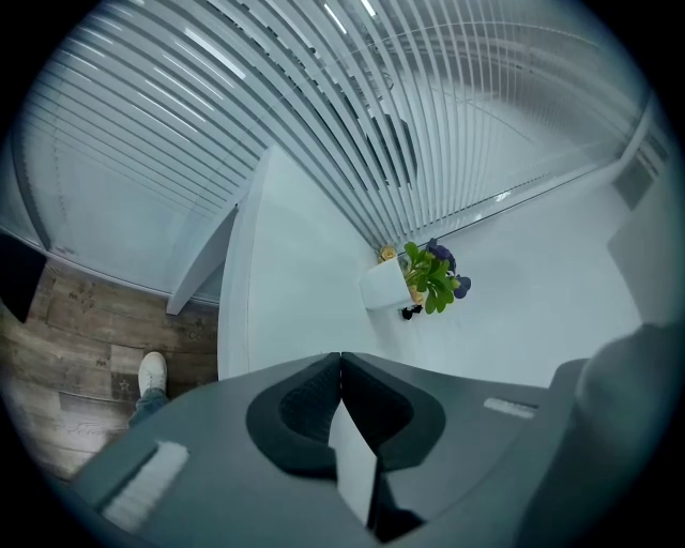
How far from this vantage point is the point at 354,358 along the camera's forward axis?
0.310ft

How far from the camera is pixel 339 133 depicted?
0.209m

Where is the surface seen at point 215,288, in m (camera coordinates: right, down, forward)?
(-0.478, 0.063, 0.512)

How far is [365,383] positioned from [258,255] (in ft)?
0.339

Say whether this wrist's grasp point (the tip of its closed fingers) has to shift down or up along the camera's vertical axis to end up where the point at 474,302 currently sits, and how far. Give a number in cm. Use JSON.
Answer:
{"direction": "down", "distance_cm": 8.9}

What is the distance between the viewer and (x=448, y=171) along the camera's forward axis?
1.012ft

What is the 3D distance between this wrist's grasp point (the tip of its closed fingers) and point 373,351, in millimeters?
114

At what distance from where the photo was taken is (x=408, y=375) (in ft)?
0.226

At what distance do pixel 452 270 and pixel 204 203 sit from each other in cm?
44.6

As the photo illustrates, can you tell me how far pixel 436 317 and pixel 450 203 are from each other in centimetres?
51.8

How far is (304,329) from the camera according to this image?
11.5 cm

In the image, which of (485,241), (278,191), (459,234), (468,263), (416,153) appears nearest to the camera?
(278,191)

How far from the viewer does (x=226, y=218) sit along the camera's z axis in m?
0.195

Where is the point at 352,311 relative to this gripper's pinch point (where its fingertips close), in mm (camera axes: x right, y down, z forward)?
(4, -4, 85)

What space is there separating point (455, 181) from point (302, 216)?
1.358 feet

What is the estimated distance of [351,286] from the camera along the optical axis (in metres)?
0.222

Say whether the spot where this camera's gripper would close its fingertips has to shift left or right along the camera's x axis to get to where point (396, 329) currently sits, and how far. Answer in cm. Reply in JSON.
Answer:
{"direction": "right", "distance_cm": 12.3}

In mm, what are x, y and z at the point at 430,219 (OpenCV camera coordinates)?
(289, -170, 478)

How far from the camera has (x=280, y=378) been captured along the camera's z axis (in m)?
0.067

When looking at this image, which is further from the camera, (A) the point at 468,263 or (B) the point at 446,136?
(A) the point at 468,263

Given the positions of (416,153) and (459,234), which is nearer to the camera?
(416,153)

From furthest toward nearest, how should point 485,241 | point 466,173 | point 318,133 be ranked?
point 485,241
point 466,173
point 318,133

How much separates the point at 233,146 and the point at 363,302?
0.316 meters

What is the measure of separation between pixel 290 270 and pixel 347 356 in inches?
3.06

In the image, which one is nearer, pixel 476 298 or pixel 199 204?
pixel 199 204

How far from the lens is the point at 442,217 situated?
0.483 metres

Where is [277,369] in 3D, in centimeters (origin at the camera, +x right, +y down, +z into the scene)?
(-3.5, 5.3, 7.6)
